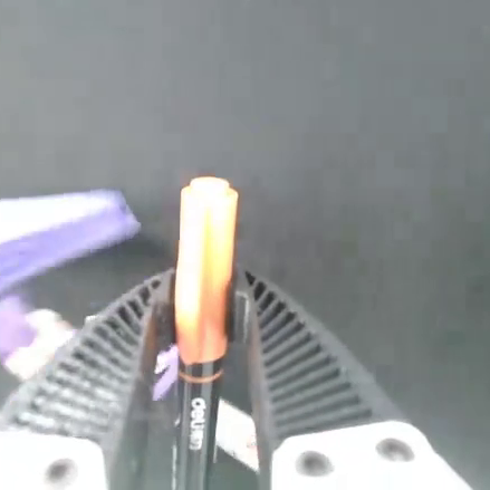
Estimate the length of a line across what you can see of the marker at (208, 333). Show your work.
Physical size ≈ 1.3 cm
Edges: (177, 332), (226, 335)
Apparent size = √((226 − 177)² + (335 − 332)²) = 49 px
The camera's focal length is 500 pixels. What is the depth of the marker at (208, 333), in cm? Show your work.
Depth = focal length × physical size ÷ apparent size = 500 × 1.3 ÷ 49 = 13.3 cm
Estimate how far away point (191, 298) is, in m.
0.128
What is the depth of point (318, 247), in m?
0.282
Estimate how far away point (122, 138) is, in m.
0.321
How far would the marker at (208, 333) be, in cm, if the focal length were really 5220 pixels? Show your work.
Depth = focal length × physical size ÷ apparent size = 5220 × 1.3 ÷ 49 = 138.5 cm
